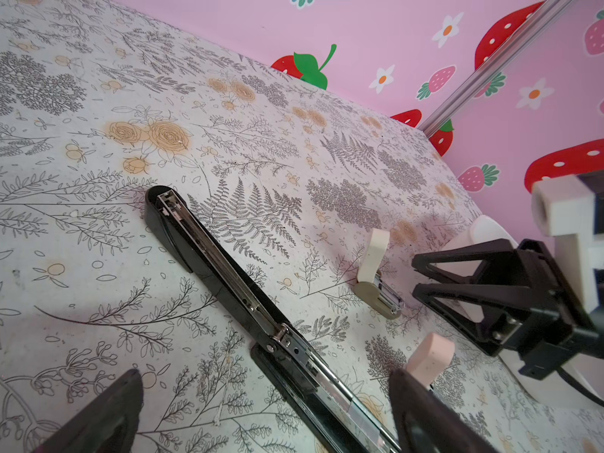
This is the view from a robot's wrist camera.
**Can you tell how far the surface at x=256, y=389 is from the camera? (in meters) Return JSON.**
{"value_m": 0.178}

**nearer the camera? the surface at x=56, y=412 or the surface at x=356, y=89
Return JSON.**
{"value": "surface at x=56, y=412"}

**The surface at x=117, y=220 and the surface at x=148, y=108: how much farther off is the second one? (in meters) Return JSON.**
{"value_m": 0.079}

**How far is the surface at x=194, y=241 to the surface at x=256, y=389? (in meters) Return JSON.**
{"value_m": 0.111}

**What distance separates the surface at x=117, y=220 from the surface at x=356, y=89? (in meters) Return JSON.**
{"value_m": 0.625}

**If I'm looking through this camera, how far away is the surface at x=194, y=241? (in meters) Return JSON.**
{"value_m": 0.180}

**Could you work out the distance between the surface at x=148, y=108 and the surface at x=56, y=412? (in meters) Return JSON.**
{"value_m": 0.261}

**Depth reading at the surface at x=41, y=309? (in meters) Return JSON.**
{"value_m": 0.130}

